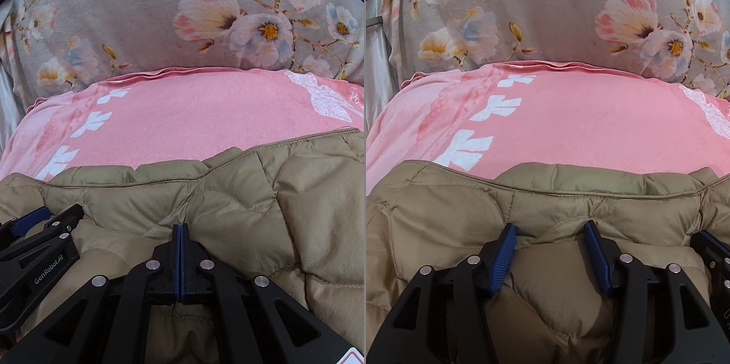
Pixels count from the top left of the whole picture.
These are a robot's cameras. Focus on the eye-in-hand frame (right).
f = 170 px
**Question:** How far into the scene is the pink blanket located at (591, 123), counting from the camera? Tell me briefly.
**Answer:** 274 mm.

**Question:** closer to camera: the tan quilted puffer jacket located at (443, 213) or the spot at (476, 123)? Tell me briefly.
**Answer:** The closer one is the tan quilted puffer jacket located at (443, 213).

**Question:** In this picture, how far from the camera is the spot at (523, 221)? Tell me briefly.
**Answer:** Maybe 119 mm.

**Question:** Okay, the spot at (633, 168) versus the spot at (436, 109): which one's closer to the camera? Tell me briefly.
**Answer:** The spot at (633, 168) is the nearer one.

